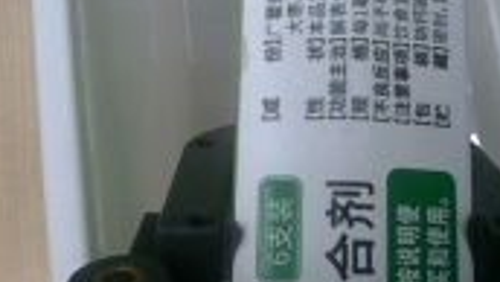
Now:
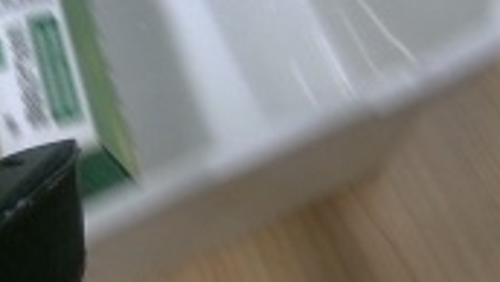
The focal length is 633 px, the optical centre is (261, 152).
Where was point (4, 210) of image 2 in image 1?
on the gripper
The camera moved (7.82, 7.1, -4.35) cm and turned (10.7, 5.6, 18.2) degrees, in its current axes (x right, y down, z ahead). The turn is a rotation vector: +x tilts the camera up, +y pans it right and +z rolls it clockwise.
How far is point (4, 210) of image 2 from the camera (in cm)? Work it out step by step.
In image 1: it moves with the camera, so can't triangulate
Depth by eye ≈ 7.5 cm
